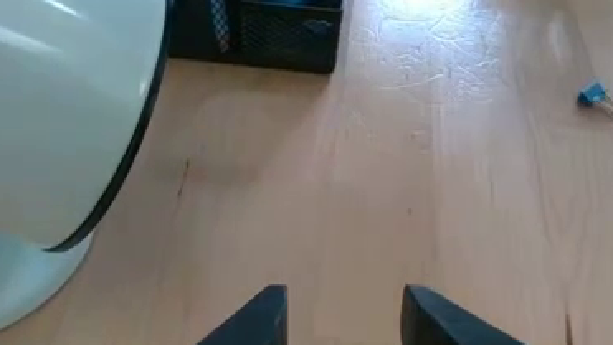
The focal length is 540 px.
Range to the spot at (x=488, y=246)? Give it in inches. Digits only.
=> 9.1
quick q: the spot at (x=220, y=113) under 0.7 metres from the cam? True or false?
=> true
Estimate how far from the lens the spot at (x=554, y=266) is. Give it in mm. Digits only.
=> 225
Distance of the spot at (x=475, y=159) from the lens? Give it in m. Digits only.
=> 0.264
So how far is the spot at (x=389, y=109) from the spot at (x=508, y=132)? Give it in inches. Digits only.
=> 2.4
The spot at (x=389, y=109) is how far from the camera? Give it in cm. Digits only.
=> 28.4
